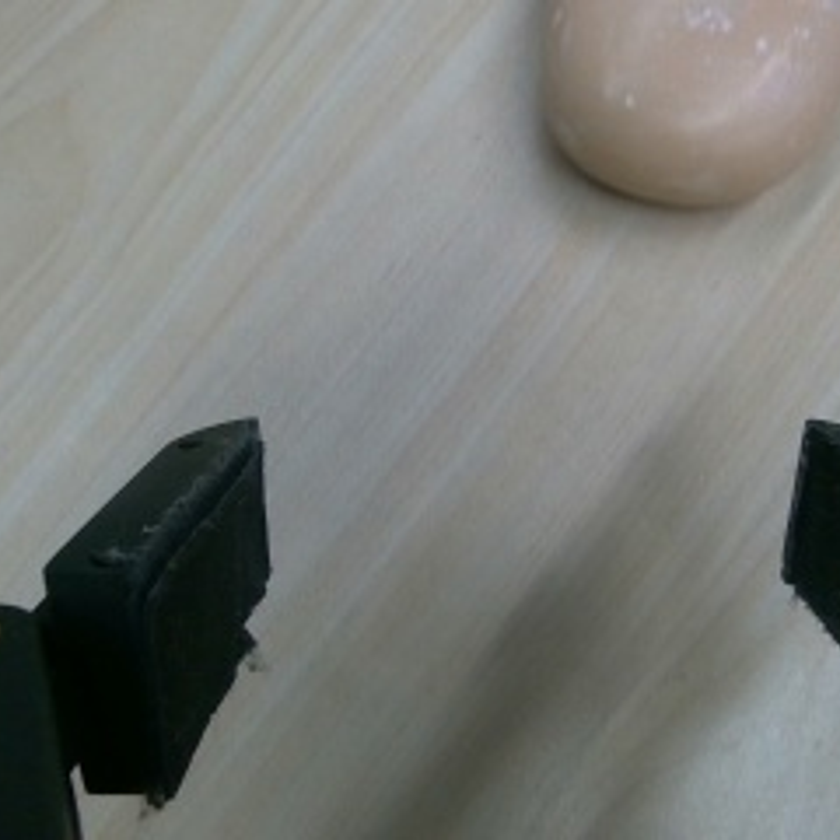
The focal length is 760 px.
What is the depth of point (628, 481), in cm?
13.8
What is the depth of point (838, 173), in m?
0.148
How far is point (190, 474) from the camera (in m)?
0.082
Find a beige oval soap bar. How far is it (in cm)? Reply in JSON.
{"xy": [691, 82], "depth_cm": 12.9}
